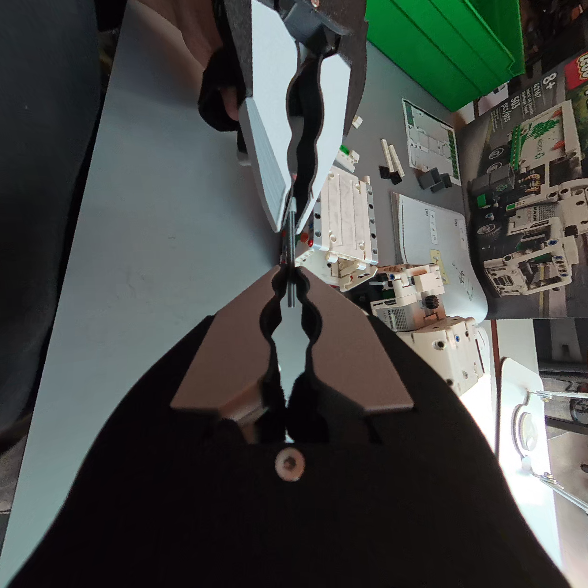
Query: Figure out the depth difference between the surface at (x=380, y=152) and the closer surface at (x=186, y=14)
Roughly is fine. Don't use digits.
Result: Nineteen centimetres
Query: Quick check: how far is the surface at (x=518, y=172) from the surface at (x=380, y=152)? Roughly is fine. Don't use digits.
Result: Twenty-three centimetres
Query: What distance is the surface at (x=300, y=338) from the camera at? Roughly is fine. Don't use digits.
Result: Twenty-five centimetres
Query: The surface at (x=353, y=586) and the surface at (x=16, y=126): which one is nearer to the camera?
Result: The surface at (x=353, y=586)
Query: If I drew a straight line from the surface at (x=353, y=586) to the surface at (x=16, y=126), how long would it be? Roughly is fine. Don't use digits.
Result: Twenty centimetres
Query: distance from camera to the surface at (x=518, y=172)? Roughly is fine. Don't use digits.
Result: Thirty-eight centimetres
